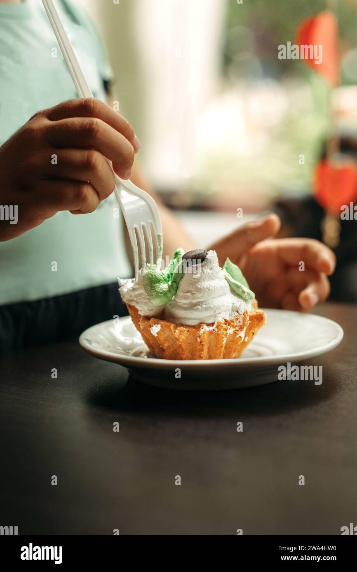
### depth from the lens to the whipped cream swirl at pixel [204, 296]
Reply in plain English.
The whipped cream swirl at pixel [204, 296] is at a depth of 18.5in.

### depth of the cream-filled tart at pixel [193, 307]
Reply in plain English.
The cream-filled tart at pixel [193, 307] is at a depth of 18.4in.

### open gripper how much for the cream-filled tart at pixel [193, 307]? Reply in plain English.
Side to side, the width of the cream-filled tart at pixel [193, 307] is about 3.2in.

